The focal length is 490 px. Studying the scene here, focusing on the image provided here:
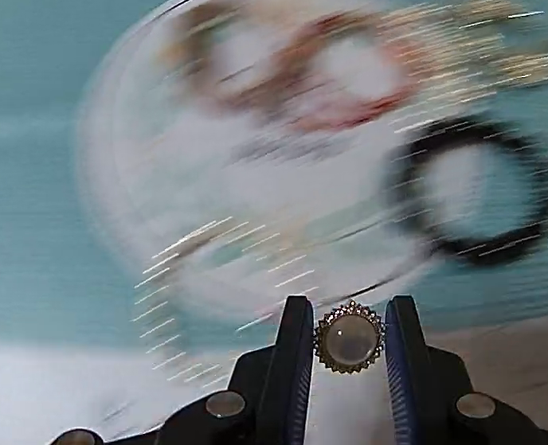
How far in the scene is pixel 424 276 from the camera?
0.719ft

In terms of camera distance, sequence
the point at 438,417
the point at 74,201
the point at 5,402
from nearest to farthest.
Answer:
1. the point at 438,417
2. the point at 5,402
3. the point at 74,201

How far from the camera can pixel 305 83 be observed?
0.819 feet

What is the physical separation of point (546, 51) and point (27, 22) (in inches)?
13.11

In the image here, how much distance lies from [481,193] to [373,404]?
11.9cm

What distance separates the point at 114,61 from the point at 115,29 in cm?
2.4

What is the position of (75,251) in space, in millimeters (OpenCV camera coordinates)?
(-93, 14, 215)

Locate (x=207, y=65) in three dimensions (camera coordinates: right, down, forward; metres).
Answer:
(-0.037, -0.083, 0.251)

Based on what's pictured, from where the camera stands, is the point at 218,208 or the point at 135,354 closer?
the point at 135,354

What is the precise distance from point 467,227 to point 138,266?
6.20 inches

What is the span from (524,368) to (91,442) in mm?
203

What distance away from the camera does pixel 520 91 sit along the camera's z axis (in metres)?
0.259

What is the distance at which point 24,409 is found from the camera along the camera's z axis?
0.189 meters

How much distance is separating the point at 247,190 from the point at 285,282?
46 millimetres

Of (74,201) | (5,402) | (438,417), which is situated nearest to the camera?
(438,417)

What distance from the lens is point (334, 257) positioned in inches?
8.67

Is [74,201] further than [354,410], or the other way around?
[74,201]

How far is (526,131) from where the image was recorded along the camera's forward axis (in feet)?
0.819

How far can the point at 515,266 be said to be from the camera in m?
0.223

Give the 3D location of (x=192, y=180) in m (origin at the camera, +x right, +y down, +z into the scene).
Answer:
(-0.039, -0.019, 0.229)

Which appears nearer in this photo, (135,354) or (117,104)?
(135,354)

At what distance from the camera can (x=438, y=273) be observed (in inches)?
8.67

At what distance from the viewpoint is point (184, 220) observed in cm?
22.3
